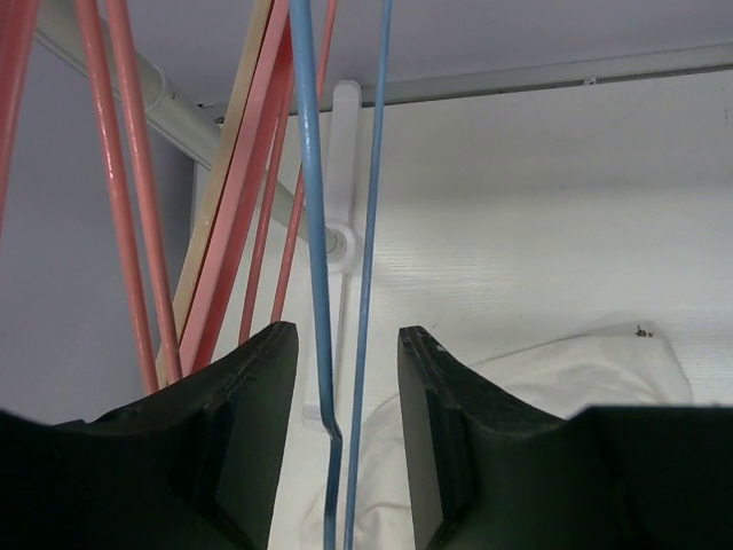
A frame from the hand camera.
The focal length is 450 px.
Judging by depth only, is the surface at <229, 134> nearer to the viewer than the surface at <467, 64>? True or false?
true
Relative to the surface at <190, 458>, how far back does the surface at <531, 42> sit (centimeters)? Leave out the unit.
39.1
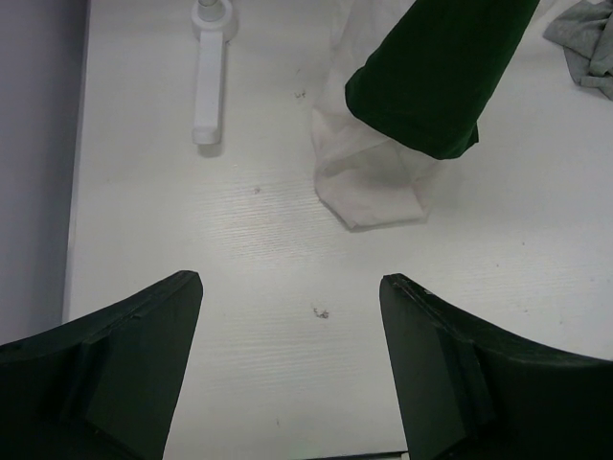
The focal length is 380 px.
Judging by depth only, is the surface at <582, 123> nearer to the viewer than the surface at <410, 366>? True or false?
false
